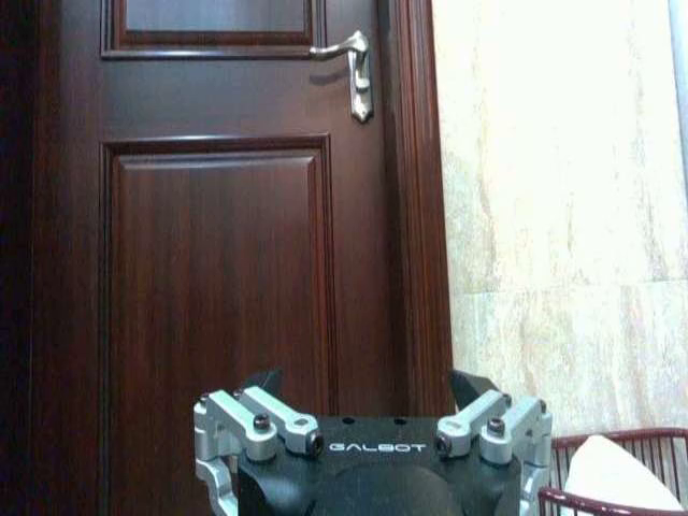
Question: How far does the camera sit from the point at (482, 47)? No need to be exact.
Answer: I'd say 26 in.

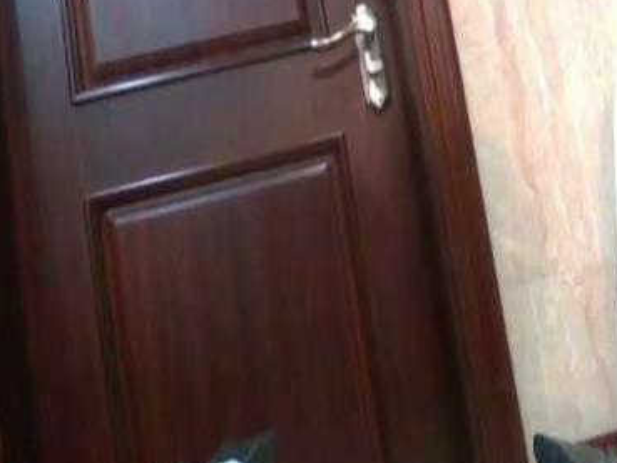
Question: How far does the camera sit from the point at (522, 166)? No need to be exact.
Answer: I'd say 33 in.

